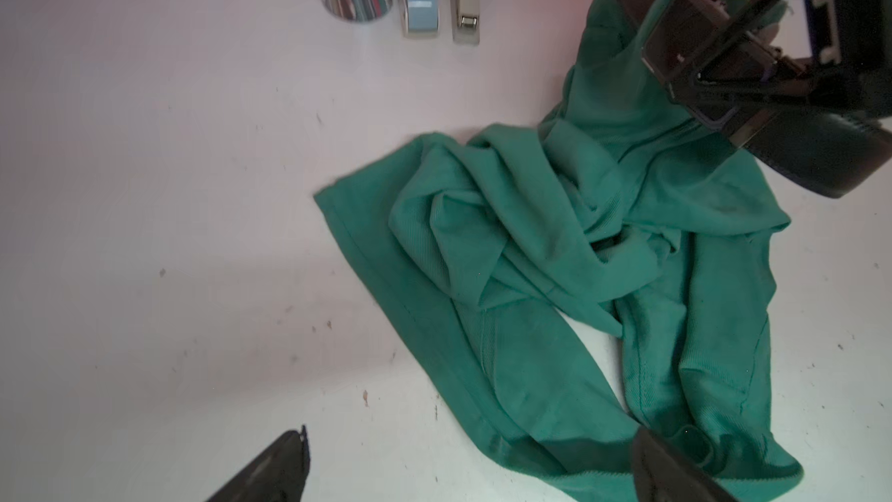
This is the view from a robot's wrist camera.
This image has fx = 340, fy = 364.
How far are the gripper fingertips from the belt at (826, 152)?
(A) 10.5 centimeters
(B) 21.5 centimeters
(C) 15.1 centimeters
(D) 7.4 centimeters
B
